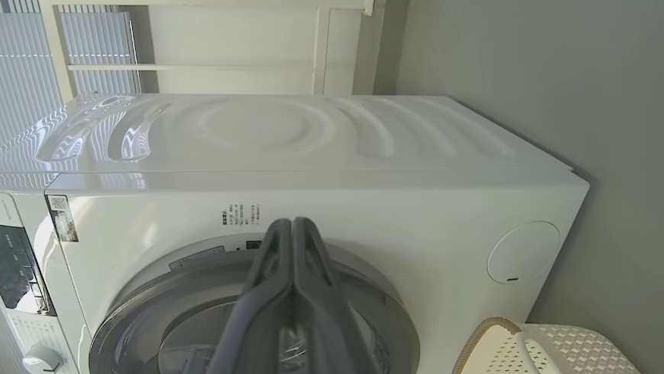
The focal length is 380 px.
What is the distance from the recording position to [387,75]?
1.174 meters

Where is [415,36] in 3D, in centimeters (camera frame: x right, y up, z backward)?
(23.1, 41.9, -106.6)

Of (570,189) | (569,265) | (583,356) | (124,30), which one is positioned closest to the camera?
(583,356)

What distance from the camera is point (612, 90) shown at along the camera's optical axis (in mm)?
505

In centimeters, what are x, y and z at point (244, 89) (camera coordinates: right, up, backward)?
(-29.2, 32.5, -120.8)

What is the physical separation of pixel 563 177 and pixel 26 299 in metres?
0.665

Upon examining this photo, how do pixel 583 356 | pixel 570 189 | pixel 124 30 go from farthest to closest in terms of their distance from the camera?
1. pixel 124 30
2. pixel 570 189
3. pixel 583 356

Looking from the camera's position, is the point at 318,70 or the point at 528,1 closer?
the point at 528,1

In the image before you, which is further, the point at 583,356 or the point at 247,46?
the point at 247,46

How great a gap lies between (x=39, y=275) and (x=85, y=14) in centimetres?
95.5

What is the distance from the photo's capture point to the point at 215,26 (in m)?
1.101

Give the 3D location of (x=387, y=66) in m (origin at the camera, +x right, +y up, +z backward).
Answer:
(0.164, 0.368, -1.159)

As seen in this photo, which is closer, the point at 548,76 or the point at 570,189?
the point at 570,189

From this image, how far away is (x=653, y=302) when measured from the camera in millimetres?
468

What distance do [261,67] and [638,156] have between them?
3.178ft

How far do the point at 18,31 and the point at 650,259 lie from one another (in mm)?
1582

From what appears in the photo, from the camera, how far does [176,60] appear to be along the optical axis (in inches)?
44.23

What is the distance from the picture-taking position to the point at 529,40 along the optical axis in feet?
2.117

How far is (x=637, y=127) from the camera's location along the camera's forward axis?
476 millimetres

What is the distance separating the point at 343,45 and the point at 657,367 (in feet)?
3.533

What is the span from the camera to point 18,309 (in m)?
0.405

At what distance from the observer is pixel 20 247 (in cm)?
36.7

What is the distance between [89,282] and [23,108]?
1140 millimetres
